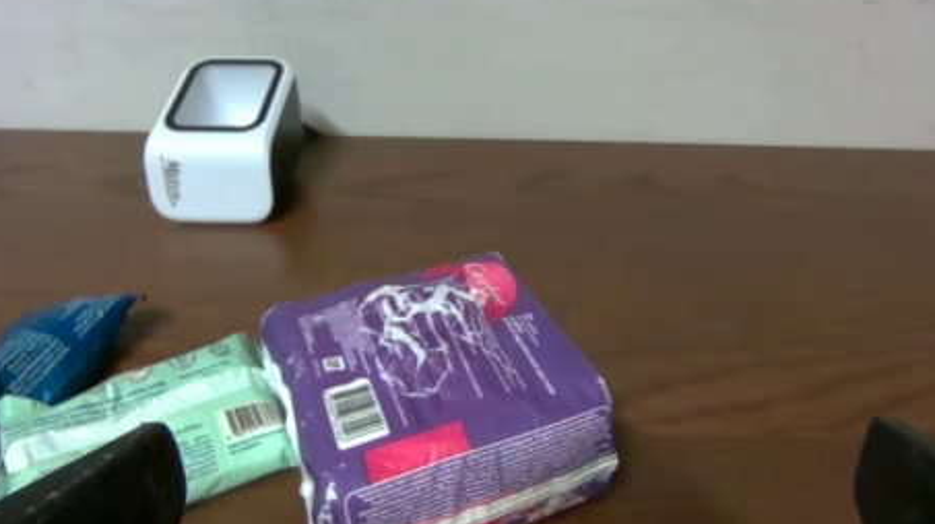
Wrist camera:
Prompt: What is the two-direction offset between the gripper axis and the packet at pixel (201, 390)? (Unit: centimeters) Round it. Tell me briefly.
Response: It's 14 cm to the left and 11 cm down.

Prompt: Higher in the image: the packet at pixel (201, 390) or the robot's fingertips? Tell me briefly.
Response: In the image, the packet at pixel (201, 390) appears higher than the robot's fingertips.

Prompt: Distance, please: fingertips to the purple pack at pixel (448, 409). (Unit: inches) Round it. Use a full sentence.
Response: The gap from the gripper tips to the purple pack at pixel (448, 409) is around 6 in.

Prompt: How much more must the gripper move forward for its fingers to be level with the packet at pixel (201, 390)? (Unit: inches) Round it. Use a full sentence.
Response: Measured along the approach axis, the fingertips are short of the packet at pixel (201, 390) by 6 in.

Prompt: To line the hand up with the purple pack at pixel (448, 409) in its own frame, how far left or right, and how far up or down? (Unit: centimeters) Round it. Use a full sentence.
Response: The gripper should go 2 cm to the left and 9 cm down.

